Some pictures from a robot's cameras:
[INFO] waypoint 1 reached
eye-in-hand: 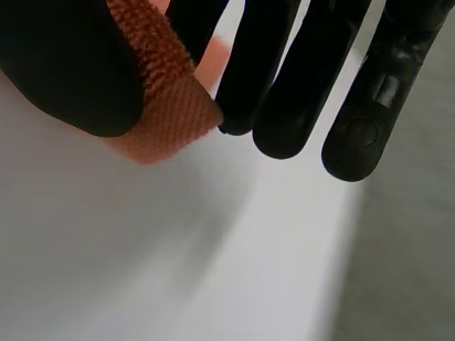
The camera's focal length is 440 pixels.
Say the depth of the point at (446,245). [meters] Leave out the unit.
0.678

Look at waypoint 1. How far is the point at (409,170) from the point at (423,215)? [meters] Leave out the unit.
0.079

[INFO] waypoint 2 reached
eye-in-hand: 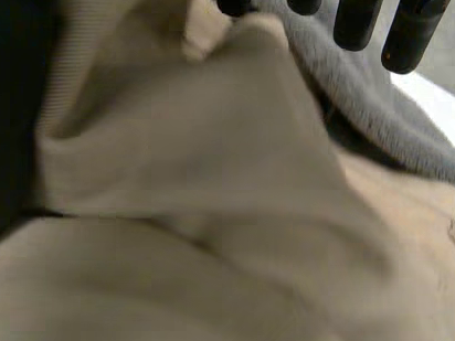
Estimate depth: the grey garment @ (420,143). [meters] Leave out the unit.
0.281

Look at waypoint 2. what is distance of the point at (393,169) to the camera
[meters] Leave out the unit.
0.283

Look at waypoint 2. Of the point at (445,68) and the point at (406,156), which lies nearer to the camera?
point at (406,156)

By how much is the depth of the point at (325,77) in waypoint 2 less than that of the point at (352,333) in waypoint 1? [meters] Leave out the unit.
0.410

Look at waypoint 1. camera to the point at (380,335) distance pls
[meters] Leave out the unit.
0.713

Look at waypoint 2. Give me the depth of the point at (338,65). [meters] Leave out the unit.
0.276

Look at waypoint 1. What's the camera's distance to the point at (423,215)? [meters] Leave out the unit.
0.669

